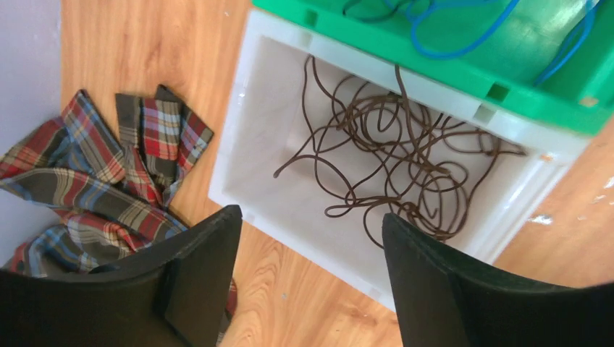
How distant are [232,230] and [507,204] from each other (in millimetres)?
145

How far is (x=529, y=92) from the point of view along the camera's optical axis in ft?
0.40

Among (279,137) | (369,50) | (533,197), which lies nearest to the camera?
(369,50)

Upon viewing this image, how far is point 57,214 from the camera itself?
0.41 m

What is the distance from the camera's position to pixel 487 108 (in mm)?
129

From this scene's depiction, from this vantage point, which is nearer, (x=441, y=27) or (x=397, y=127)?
(x=441, y=27)

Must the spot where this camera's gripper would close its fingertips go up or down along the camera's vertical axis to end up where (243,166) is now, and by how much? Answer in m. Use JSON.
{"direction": "up", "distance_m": 0.025}

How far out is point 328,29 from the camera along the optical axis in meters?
0.14

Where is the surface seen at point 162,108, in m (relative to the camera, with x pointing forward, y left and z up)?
(0.291, 0.141, 0.064)

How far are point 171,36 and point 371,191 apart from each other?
0.736 feet

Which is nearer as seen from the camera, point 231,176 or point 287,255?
point 231,176

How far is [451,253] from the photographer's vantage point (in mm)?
94

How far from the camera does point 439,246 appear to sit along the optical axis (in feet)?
0.33

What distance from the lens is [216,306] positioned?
0.384 feet

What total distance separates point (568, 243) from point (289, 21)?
220 millimetres

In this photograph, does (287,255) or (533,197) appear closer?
(533,197)

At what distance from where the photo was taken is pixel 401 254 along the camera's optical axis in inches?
4.61

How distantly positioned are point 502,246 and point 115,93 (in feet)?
1.21

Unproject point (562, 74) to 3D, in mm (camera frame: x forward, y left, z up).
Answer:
(156, -126, 52)

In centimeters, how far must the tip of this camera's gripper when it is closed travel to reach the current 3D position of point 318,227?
5.9

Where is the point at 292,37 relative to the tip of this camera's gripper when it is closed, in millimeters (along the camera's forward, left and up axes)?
(5, 9, 87)

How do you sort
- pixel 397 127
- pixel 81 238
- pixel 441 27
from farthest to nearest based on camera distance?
pixel 81 238, pixel 397 127, pixel 441 27

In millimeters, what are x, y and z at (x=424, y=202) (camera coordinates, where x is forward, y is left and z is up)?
(225, -81, -18)

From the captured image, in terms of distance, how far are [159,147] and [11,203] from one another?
9.73 inches

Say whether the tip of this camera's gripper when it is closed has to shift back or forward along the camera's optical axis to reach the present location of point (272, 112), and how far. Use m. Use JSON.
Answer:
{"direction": "forward", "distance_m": 0.062}

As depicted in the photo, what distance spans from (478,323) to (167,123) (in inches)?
11.71

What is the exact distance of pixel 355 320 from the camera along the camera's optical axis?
0.954 ft
